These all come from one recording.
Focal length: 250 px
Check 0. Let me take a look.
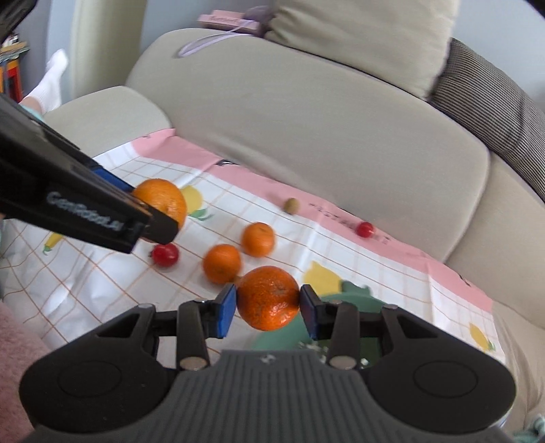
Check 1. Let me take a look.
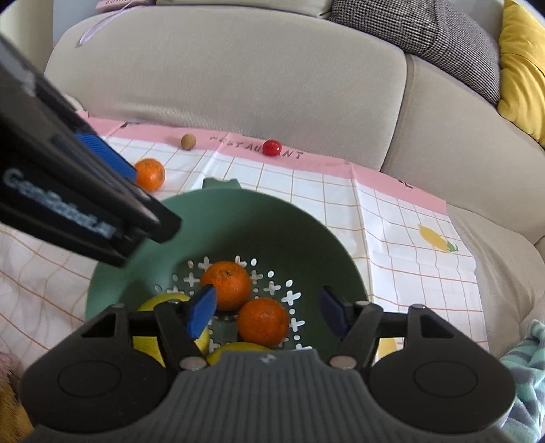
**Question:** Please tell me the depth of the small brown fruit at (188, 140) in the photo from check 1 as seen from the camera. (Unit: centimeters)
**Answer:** 38.5

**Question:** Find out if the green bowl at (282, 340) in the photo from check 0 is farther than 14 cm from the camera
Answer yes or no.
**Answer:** Yes

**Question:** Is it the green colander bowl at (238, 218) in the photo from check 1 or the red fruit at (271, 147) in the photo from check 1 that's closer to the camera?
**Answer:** green colander bowl

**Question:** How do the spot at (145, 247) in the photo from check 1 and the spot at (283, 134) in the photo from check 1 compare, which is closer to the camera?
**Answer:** spot at (145, 247) in the photo from check 1

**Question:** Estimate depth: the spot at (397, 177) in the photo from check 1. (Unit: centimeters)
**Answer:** 50.4

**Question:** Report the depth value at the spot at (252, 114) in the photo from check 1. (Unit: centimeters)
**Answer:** 46.8

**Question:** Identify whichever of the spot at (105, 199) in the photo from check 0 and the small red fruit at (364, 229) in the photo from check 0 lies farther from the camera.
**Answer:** small red fruit at (364, 229) in the photo from check 0

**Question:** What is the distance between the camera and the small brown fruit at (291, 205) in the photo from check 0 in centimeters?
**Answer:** 42.0

